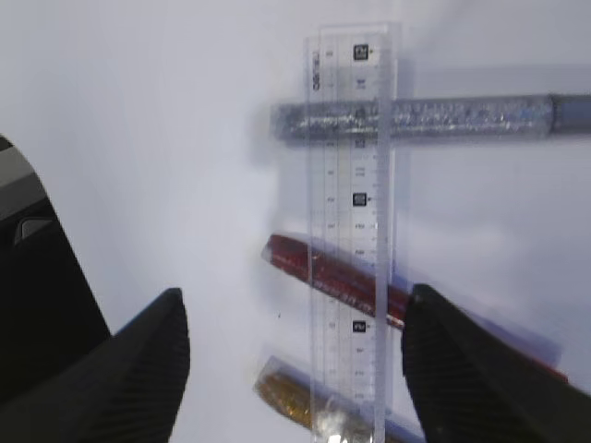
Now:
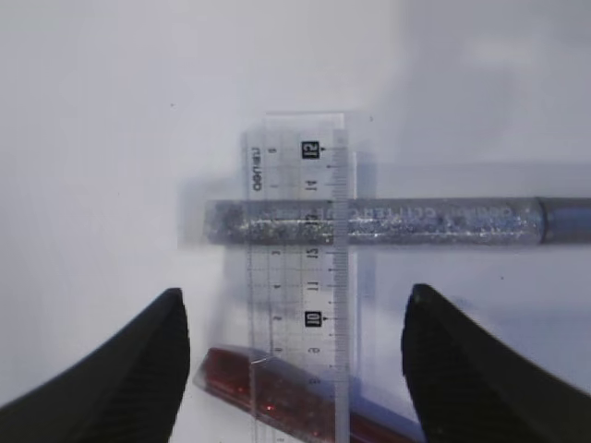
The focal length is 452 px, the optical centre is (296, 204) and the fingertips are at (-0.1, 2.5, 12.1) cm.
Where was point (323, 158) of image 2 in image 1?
[371, 59]
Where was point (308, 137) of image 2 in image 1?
[360, 40]
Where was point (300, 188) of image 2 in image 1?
[351, 87]
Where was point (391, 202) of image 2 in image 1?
[426, 100]
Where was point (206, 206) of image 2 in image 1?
[271, 109]
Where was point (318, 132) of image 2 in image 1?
[367, 36]
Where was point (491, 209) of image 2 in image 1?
[510, 103]
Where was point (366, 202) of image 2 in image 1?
[405, 101]
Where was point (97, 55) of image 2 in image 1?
out of view
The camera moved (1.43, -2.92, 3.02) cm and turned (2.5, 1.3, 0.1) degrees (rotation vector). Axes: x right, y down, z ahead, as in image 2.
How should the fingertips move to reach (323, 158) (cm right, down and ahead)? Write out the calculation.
In image 1: (371, 59)
Lens distortion: small
Corrected for the turn = (371, 59) rotated by (-2.5, -1.3, -0.1) degrees = (359, 81)
Shift in y = 81 − 158 = -77 px
Pixels from centre = 81 − 204 = -123 px
Depth = (focal length × move down − pixels from centre × move ahead) / shift = (452 × (-2.92) − (-123) × 3.02) / (-77) = (-1319.84 − (-371.46)) / (-77) = -948.38 / (-77) = 12.3 cm
Right of the camera = (x − centre x) × depth / focal length = (323 − 296) × 12.3 / 452 = 0.7 cm
Down from the camera = (y − centre y) × depth / focal length = (158 − 204) × 12.3 / 452 = -1.3 cm
From the fingertips = (right, down, depth) − fingertips = (0.7, -1.3, 12.3) − (-0.1, 2.5, 12.1) = (0.8, -3.8, 0.2) cm
Would the fingertips close on that exact spot? no
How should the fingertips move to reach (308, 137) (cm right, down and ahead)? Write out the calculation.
In image 1: (360, 40)
Lens distortion: small
Corrected for the turn = (360, 40) rotated by (-2.5, -1.3, -0.1) degrees = (348, 62)
Shift in y = 62 − 137 = -75 px
Pixels from centre = 62 − 204 = -142 px
Depth = (focal length × move down − pixels from centre × move ahead) / shift = (452 × (-2.92) − (-142) × 3.02) / (-75) = (-1319.84 − (-428.84)) / (-75) = -891 / (-75) = 11.9 cm
Right of the camera = (x − centre x) × depth / focal length = (308 − 296) × 11.9 / 452 = 0.3 cm
Down from the camera = (y − centre y) × depth / focal length = (137 − 204) × 11.9 / 452 = -1.8 cm
From the fingertips = (right, down, depth) − fingertips = (0.3, -1.8, 11.9) − (-0.1, 2.5, 12.1) = (0.4, -4.3, -0.2) cm
Would the fingertips close on that exact spot? no
